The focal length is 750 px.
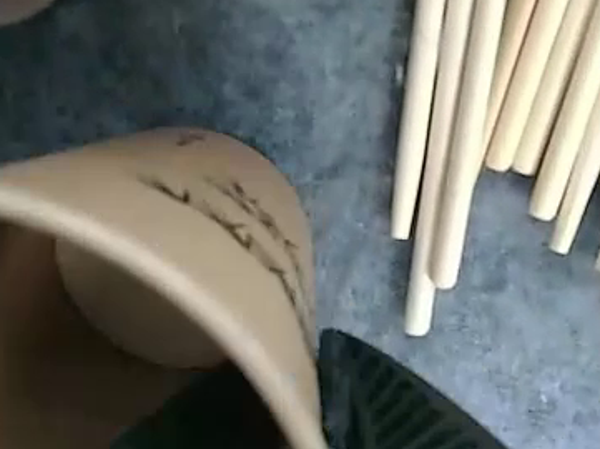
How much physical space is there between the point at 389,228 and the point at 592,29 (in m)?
0.055

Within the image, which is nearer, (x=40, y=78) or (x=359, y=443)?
(x=359, y=443)

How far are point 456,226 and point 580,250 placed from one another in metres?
0.030

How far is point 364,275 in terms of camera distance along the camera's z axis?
0.513 feet

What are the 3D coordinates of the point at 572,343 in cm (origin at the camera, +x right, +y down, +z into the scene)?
(5.9, 2.6, 15.9)

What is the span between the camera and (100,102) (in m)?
0.151

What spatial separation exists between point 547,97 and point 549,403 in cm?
6.8

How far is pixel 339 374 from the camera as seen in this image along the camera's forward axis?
121mm

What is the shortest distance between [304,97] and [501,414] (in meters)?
0.082

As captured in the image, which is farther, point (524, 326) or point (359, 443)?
point (524, 326)

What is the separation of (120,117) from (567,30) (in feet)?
0.291

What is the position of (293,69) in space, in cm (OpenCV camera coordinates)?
(-0.1, -3.0, 14.6)

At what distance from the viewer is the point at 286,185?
0.146 m

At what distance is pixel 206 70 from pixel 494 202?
6.3cm

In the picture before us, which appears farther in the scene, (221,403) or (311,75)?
(311,75)

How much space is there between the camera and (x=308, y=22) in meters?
0.144

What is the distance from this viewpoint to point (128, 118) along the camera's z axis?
151mm

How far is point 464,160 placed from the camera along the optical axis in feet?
0.467

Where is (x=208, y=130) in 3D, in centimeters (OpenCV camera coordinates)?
(-1.8, -1.8, 14.8)

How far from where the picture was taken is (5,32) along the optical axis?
0.149 m

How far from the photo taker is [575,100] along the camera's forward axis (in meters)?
0.140
